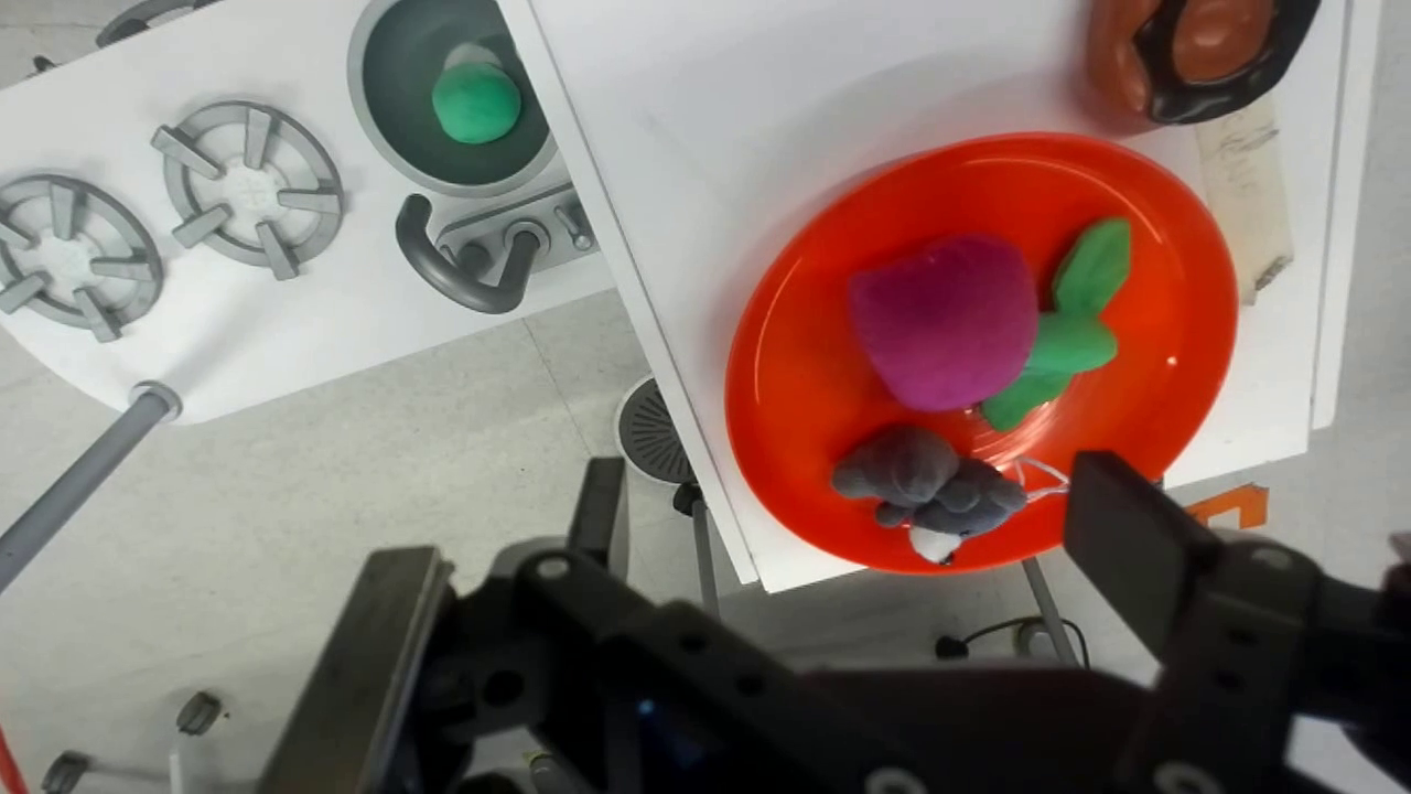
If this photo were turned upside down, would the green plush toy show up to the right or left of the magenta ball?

right

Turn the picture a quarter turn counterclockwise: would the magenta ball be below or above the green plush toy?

above

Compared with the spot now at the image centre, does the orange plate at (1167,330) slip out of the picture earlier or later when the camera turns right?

later

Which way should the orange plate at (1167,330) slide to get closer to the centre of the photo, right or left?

left

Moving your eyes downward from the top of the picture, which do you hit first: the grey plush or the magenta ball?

the magenta ball

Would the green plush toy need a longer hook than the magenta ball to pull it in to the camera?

yes

